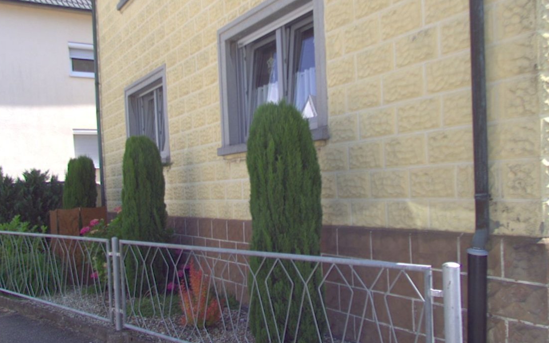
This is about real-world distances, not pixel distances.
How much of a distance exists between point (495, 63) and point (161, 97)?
606 cm

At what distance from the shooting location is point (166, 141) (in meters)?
7.34

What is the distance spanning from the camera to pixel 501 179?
3213mm

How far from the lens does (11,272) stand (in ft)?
21.4

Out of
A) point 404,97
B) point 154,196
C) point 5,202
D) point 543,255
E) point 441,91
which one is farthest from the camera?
point 5,202

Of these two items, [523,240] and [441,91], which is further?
[441,91]

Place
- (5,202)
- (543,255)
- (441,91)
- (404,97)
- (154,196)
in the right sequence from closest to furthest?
(543,255), (441,91), (404,97), (154,196), (5,202)

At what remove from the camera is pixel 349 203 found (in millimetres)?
4287

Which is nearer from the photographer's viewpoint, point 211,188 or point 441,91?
point 441,91

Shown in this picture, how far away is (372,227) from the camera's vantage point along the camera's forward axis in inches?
159

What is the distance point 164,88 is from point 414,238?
15.6 feet

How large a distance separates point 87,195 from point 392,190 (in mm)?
6294

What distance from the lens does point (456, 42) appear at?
3.47 m

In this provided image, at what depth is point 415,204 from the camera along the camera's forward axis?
375 cm

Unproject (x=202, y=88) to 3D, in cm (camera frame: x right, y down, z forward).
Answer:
(-93, -103, 635)

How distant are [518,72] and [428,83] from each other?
24.5 inches

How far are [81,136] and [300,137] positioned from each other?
38.7ft

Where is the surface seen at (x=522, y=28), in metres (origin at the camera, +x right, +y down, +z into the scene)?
(1.44, -0.81, 3.13)

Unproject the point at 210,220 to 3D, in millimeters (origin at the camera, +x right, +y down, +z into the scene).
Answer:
(-813, 611, 6232)

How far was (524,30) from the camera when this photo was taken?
3.08 meters

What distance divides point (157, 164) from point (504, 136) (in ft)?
13.8

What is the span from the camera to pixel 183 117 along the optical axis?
6833 millimetres

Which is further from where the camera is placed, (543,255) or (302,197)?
(302,197)
